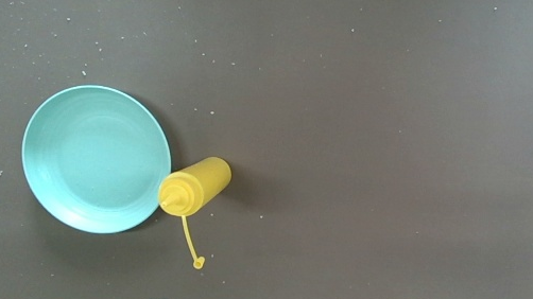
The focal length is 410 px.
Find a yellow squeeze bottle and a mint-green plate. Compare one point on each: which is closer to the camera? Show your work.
Yellow squeeze bottle: at (192, 187), depth ≈ 42.5 cm
Mint-green plate: at (96, 151), depth ≈ 55.7 cm
Compare the depths: 42.5 < 55.7
Closer to the camera: yellow squeeze bottle
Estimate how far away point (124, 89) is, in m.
0.548
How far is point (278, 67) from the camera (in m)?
0.541
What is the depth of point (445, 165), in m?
0.559
